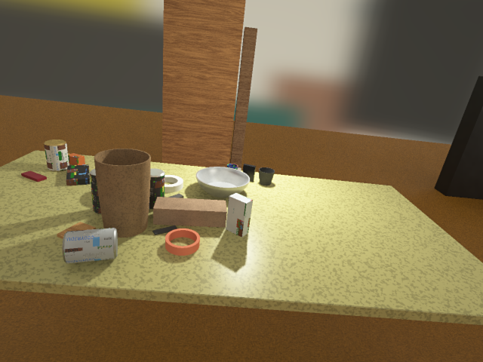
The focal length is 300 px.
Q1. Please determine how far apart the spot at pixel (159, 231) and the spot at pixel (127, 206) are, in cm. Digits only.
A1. 12.6

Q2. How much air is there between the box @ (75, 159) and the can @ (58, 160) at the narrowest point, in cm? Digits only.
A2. 2.0

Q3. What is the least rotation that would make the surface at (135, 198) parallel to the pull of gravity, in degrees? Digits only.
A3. 3

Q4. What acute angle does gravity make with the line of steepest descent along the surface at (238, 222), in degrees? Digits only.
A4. 0

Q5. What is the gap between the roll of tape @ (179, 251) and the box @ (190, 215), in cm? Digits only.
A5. 5.2

